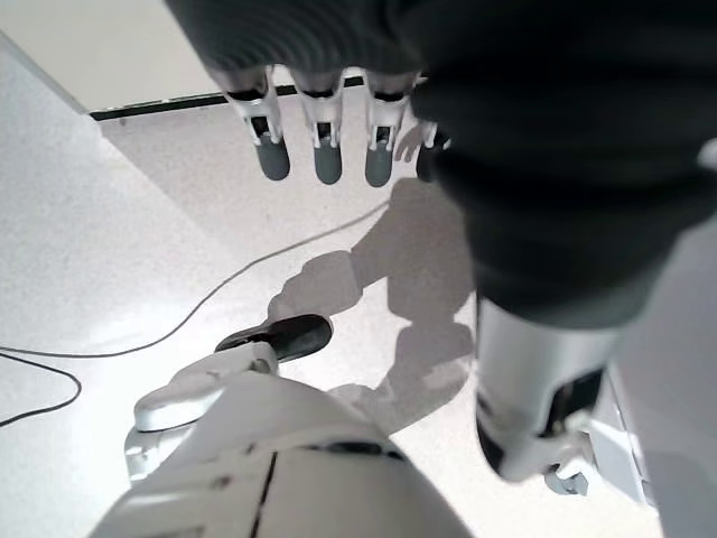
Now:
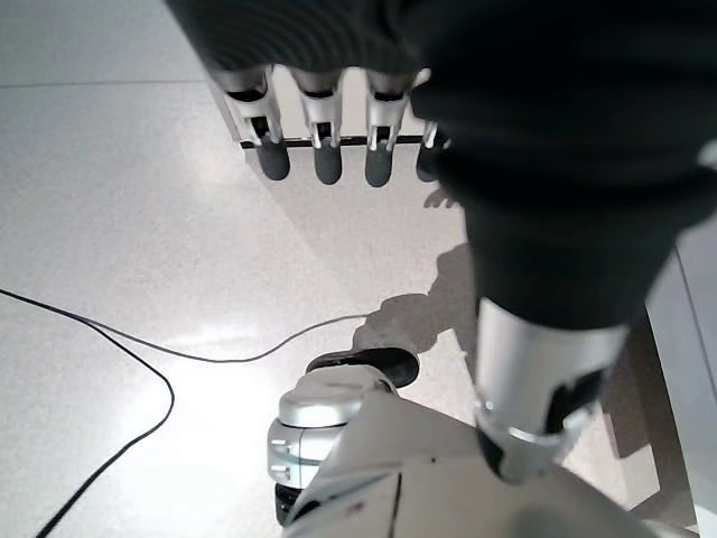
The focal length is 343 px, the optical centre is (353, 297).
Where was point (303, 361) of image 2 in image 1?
[211, 347]
